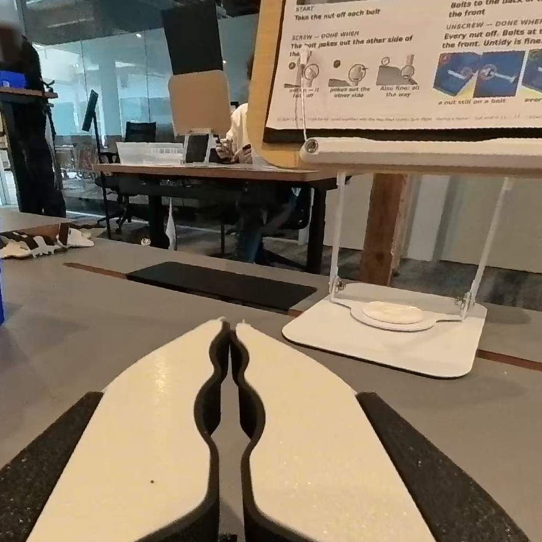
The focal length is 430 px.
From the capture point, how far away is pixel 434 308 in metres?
0.509

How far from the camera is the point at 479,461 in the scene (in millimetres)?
249

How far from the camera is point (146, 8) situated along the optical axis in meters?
4.855

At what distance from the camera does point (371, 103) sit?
43.0cm

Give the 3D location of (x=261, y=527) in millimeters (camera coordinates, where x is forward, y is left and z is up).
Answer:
(62, 2, -42)

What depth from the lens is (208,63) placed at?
202.1 centimetres

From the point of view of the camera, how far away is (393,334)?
42.5 centimetres

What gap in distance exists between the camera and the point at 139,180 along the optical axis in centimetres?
230.4

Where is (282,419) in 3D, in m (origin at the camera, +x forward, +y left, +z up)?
(0.084, -0.002, -0.031)

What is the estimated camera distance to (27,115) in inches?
129.80

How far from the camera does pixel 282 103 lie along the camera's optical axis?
455 mm
